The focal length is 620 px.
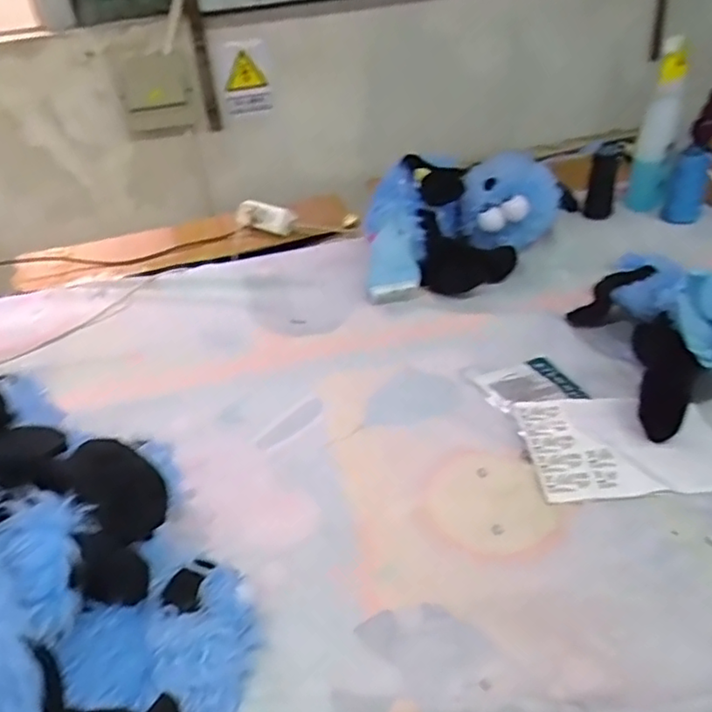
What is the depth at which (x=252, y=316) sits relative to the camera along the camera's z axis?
2.709 ft

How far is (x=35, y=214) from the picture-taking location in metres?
1.725

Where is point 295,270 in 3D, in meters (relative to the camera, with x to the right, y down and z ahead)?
(-0.088, -0.124, 0.901)

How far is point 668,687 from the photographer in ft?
1.292

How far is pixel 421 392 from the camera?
68.2 centimetres

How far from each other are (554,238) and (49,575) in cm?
79.5

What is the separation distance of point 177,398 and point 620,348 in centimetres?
49.8

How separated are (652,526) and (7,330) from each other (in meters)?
0.842

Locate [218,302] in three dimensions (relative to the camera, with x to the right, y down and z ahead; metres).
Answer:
(-0.192, -0.074, 0.863)

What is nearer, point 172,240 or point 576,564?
point 576,564

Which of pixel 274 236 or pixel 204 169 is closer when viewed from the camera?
pixel 274 236

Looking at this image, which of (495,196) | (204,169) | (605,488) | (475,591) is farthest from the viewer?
(204,169)

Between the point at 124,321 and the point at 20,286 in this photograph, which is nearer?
the point at 124,321

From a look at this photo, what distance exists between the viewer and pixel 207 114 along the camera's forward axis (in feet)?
5.548

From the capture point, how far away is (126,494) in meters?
0.443

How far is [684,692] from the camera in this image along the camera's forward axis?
0.391m

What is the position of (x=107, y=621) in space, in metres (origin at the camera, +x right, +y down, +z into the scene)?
(-0.163, 0.174, 0.405)

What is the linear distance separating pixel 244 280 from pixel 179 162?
38.74 inches

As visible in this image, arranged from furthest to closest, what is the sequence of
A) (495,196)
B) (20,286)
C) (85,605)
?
1. (20,286)
2. (495,196)
3. (85,605)

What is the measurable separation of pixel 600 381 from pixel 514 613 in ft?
0.958

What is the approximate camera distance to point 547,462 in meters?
0.550

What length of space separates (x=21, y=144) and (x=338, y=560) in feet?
5.298

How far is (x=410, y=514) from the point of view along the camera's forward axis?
524mm
